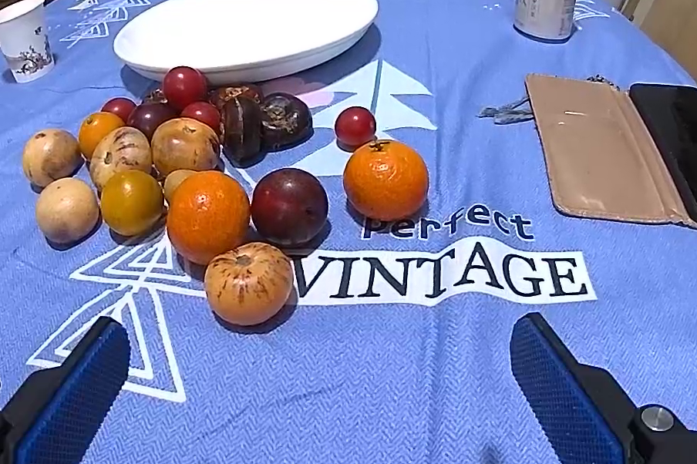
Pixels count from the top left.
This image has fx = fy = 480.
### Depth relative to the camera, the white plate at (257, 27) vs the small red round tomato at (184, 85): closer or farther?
farther

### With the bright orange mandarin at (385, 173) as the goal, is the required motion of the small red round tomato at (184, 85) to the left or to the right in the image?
right

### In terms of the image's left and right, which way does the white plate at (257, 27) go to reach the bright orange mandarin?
right

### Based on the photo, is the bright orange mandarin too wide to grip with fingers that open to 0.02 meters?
yes

